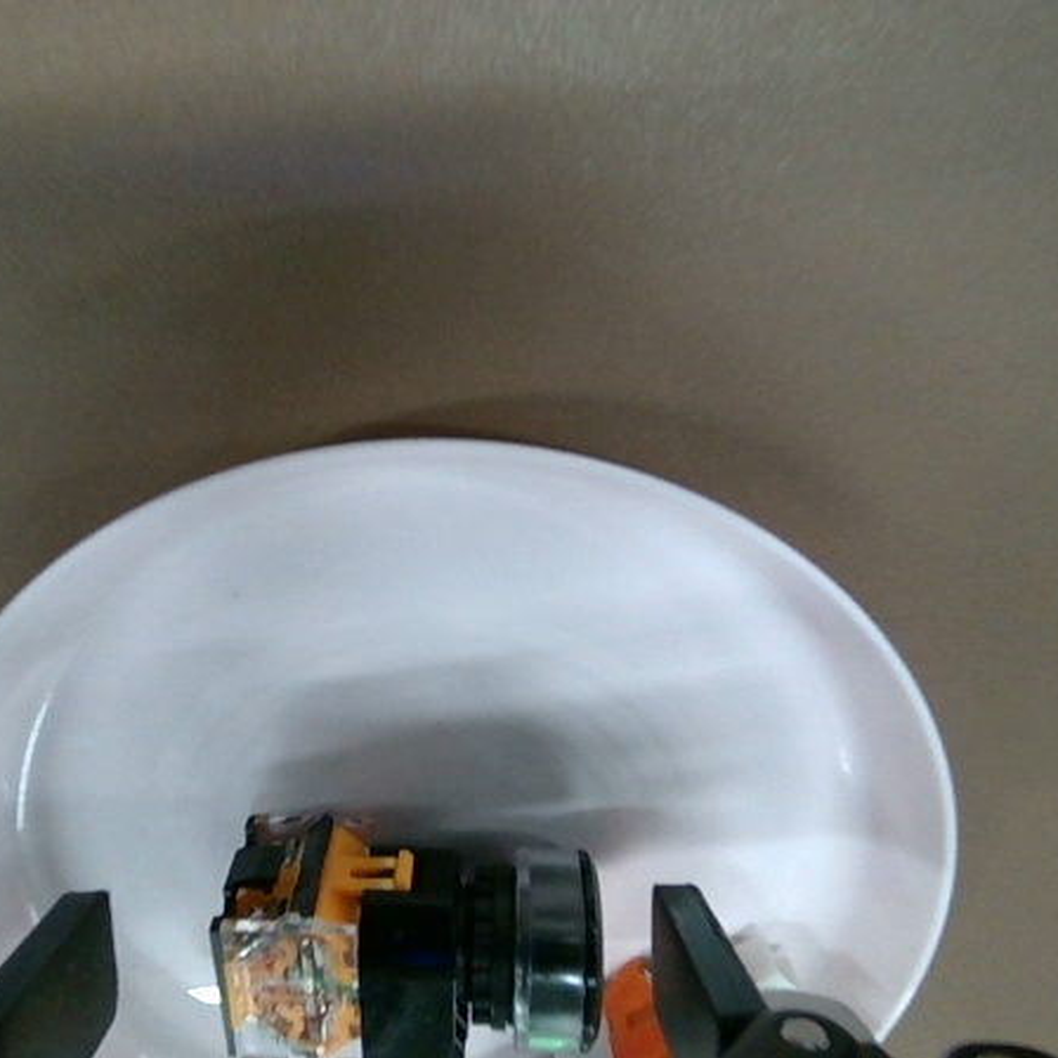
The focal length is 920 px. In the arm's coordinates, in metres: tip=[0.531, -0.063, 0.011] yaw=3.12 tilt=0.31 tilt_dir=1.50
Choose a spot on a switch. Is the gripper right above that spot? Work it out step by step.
Switch: pixel (369, 945)
Going straight down, the gripper lands at: (381, 902)
Offset right in the image ≈ -0.002 m
Offset up in the image ≈ -0.003 m
Image right, in the arm's axes = (cos(yaw), sin(yaw)) = (cos(3.12), sin(3.12)) = (-1.000, 0.022)
Image up, in the arm's axes = (-sin(yaw), cos(yaw)) = (-0.022, -1.000)
Move = offset right × image right + offset up × image up = -0.002 × (-1.000, 0.022) + (-0.003) × (-0.022, -1.000) = (0.002, 0.003) m
Goal = tip + move = (0.531, -0.063) + (0.002, 0.003) = (0.533, -0.060) m
Length of the move = √(0.002² + 0.003²) = 0.004 m
Lined up (within 0.02 m)? 0.004 < 0.02, so yes
